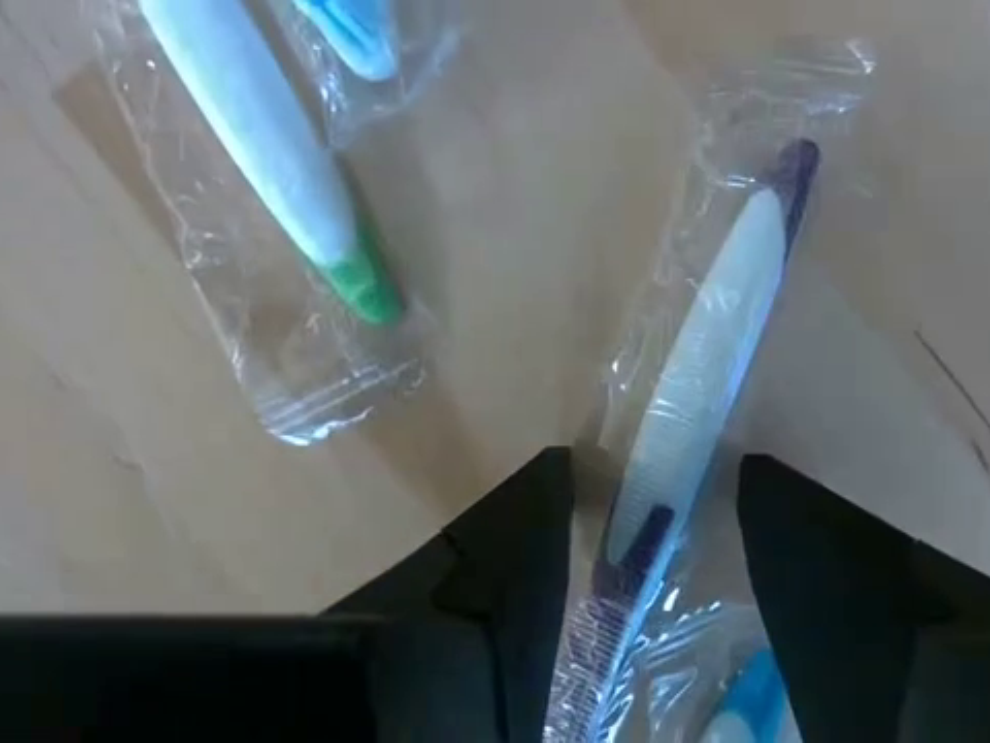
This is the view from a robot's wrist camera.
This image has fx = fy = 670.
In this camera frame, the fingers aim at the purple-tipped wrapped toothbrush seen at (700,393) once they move up.
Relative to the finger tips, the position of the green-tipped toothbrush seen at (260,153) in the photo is higher.
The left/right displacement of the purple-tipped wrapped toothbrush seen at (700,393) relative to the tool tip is 0.2 in to the right.
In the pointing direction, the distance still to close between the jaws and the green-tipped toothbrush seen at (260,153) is 0.2 in.
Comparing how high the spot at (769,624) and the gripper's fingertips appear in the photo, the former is lower.
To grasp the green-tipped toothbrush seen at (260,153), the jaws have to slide left.
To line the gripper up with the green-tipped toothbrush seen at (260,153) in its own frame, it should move 2.3 in to the left and 2.1 in up.
